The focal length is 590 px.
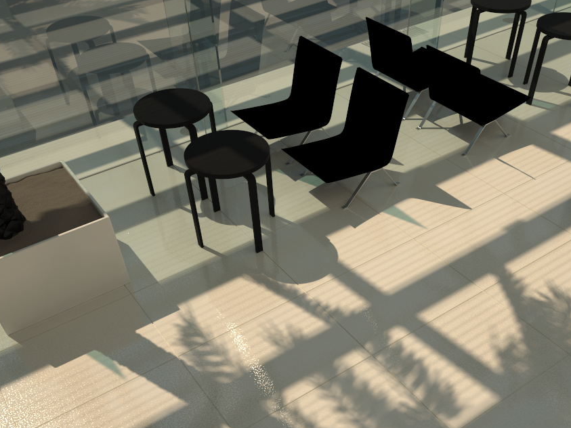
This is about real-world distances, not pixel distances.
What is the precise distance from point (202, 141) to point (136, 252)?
1096 millimetres

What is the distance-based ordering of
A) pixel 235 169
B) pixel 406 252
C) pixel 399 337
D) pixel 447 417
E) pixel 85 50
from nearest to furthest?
pixel 447 417, pixel 399 337, pixel 235 169, pixel 406 252, pixel 85 50

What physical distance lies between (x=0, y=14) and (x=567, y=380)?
511cm

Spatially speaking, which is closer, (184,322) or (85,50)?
(184,322)

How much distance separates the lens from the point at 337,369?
4003 millimetres

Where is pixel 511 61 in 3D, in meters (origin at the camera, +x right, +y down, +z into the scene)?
(2.86, -1.89, 7.95)

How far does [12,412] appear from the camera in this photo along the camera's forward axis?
3.84 meters

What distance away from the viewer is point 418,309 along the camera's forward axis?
4.45 meters

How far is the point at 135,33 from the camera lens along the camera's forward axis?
19.2 ft

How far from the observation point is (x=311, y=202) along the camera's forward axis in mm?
5646

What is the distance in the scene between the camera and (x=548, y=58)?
796cm

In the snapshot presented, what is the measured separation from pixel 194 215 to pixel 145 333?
110 cm

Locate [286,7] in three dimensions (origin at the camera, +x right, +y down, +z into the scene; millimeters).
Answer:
(16, -2060, 6617)

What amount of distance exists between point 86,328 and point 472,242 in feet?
10.6

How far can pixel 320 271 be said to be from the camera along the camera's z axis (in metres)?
4.85

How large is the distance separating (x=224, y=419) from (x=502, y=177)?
3.70 m

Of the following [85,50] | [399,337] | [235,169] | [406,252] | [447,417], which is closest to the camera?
[447,417]

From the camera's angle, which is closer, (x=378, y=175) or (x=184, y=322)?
(x=184, y=322)

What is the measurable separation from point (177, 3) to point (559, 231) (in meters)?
4.00

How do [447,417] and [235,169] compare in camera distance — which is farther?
[235,169]

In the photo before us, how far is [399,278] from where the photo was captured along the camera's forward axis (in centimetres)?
474

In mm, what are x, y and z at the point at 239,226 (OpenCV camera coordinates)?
(-412, 118, 5401)

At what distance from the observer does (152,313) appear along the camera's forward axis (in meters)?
4.55
